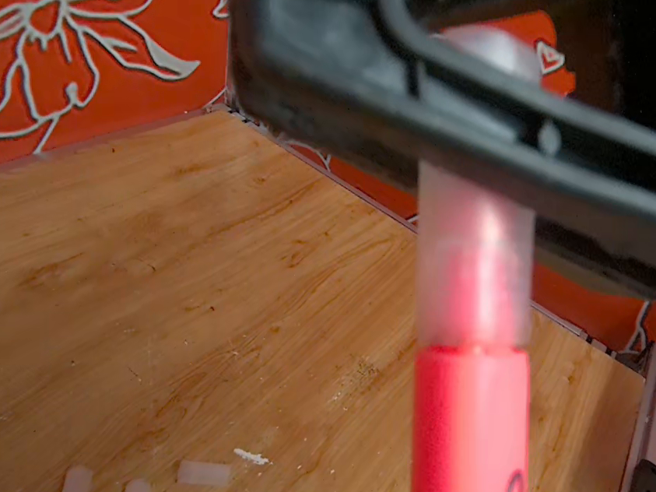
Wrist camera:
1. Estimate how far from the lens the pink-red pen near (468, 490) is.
0.057 m
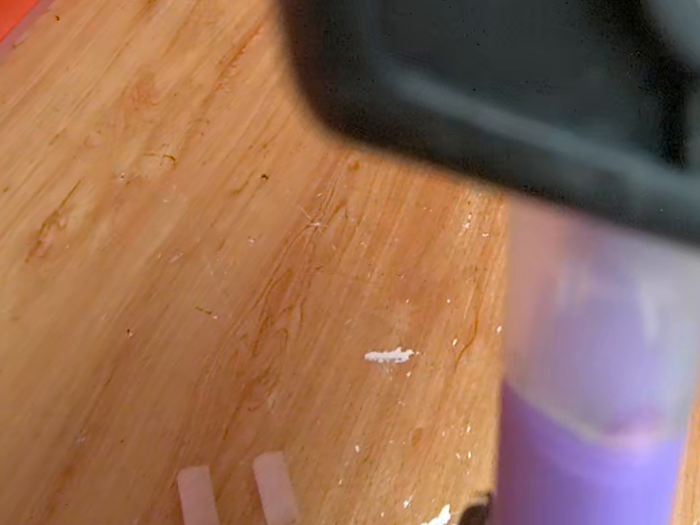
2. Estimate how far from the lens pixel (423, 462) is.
0.366 m
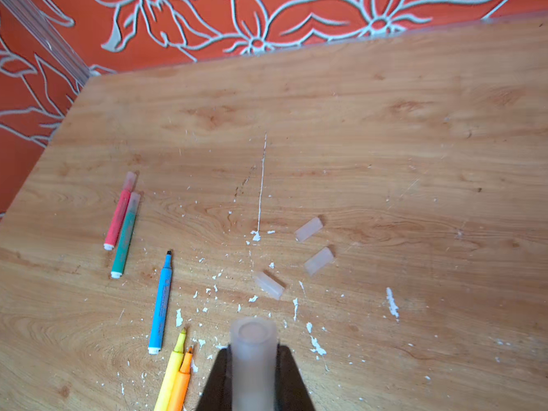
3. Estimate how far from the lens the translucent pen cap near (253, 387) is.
0.088 m
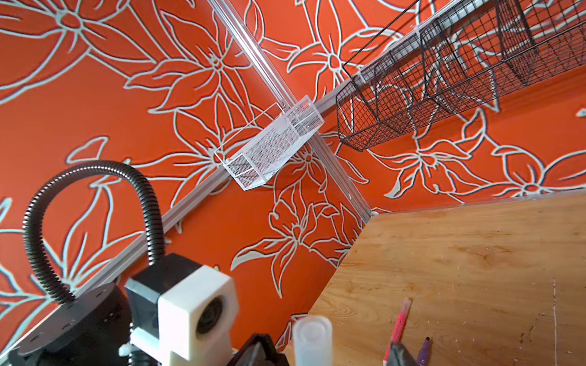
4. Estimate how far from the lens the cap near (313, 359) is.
0.104 m
